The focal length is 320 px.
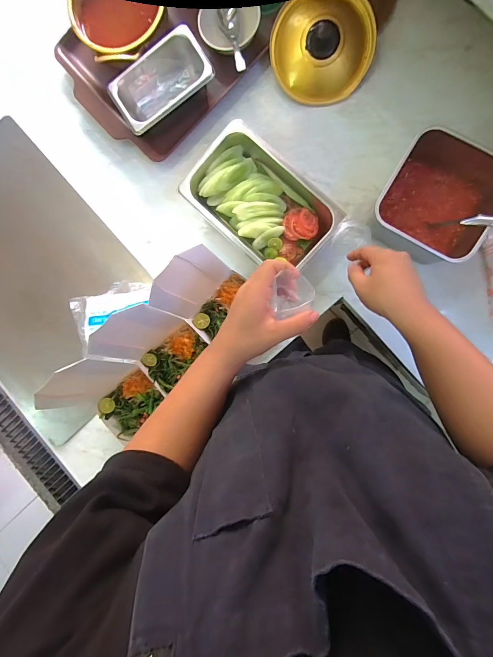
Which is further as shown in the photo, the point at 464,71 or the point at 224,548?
the point at 464,71

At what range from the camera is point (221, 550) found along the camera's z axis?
0.634ft

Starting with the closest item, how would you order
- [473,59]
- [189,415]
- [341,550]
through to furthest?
[341,550] < [189,415] < [473,59]

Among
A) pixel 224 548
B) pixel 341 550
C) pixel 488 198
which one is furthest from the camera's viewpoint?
pixel 488 198

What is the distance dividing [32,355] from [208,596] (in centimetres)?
70.1

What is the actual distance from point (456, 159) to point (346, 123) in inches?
7.90

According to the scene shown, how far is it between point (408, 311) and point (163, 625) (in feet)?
1.19

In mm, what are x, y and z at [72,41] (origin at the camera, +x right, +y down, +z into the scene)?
(-337, -555, 619)

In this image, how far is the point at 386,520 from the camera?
19.1 centimetres

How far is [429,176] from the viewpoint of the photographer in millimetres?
521

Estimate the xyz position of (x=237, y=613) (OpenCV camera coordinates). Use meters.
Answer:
(-0.005, 0.144, 0.161)

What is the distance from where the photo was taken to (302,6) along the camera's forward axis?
0.53 metres

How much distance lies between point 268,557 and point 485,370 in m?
0.30

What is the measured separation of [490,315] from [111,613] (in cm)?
65.2

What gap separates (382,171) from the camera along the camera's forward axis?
1.805 feet

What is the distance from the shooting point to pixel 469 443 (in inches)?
13.24

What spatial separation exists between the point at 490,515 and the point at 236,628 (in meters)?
0.15

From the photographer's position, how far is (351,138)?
1.888ft

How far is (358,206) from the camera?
1.812 ft

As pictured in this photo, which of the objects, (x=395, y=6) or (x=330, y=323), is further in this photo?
(x=330, y=323)

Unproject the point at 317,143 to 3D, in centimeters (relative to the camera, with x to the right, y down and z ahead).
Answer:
(13.1, -34.1, 58.8)

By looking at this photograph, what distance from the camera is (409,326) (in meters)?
0.38

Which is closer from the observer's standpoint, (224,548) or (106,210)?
(224,548)
